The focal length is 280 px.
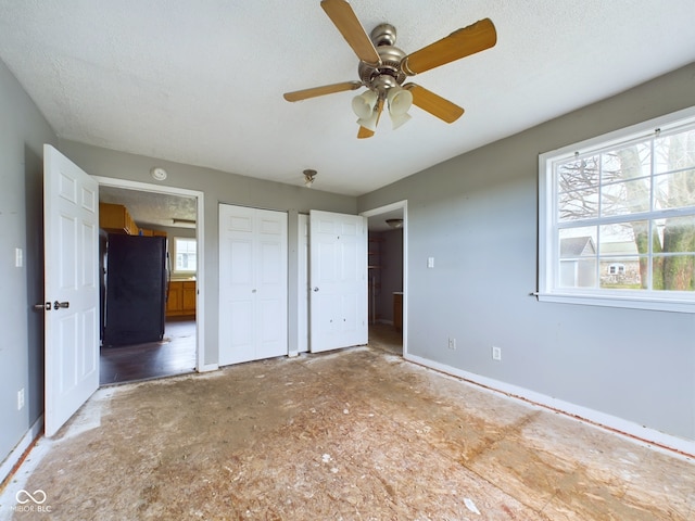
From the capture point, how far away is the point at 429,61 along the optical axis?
1.29 meters

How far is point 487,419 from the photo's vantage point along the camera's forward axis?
2.13m

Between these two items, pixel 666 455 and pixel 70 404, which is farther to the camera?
pixel 70 404

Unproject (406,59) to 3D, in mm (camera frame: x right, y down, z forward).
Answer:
(271, -923, 1305)

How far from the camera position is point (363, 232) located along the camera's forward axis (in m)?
4.39

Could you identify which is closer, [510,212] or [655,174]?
[655,174]

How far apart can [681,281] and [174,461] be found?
130 inches

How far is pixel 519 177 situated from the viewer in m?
2.52

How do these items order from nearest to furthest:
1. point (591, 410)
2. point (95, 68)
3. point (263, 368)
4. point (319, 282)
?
point (95, 68), point (591, 410), point (263, 368), point (319, 282)

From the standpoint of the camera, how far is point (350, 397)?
250 cm

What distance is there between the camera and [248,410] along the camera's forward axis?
2.29 metres

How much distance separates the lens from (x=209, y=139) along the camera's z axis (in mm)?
2600

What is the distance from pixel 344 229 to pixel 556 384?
295 cm

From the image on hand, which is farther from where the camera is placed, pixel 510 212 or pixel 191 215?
pixel 191 215

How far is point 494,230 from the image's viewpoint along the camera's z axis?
8.85 ft

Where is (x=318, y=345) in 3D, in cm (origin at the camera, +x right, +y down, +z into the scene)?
(-40, 117, 392)

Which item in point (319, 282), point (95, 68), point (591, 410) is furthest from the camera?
point (319, 282)

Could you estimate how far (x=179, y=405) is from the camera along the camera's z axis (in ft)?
7.82

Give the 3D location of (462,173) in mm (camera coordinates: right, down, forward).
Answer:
(1203, -918, 2988)

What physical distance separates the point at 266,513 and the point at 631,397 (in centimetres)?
239

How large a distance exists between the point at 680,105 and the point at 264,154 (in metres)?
3.13

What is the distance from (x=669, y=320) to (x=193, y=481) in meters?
2.96

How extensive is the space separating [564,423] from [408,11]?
9.09 ft
